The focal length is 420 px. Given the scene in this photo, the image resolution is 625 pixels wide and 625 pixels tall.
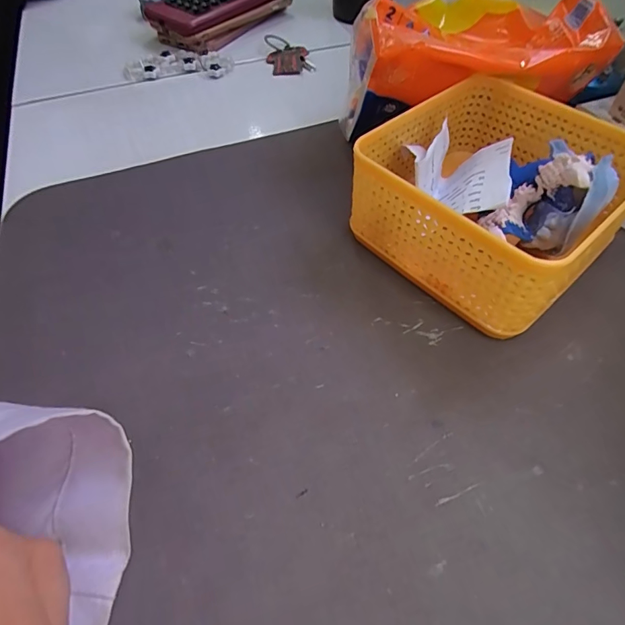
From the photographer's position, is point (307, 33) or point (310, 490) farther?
point (307, 33)

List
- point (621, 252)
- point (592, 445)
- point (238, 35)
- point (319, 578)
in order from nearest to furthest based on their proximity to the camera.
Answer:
point (319, 578) → point (592, 445) → point (621, 252) → point (238, 35)

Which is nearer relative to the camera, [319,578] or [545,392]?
[319,578]

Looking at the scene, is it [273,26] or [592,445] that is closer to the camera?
[592,445]

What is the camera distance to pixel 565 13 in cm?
27.8

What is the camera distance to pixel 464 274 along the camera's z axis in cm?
21.8

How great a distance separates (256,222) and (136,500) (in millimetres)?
183

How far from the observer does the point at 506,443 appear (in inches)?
7.85

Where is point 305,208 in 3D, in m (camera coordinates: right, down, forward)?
(-0.005, -0.074, 0.298)

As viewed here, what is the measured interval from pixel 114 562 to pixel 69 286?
0.163 m

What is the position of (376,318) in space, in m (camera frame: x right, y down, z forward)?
(0.036, 0.003, 0.238)

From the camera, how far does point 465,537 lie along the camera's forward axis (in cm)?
17.8

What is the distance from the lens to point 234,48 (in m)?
0.455

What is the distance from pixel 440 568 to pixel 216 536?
9.3 cm

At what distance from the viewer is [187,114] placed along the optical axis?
0.463 meters

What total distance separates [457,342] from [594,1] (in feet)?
0.803

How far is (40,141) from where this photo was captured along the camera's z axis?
452 millimetres

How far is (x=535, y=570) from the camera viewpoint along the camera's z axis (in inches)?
6.71

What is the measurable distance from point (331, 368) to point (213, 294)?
0.087 metres

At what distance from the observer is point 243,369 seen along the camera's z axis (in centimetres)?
22.3

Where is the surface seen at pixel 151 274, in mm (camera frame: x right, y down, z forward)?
(-102, -24, 269)

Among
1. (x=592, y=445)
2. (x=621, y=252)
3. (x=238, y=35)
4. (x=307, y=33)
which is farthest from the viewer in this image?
(x=307, y=33)

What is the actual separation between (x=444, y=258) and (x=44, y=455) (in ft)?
0.688
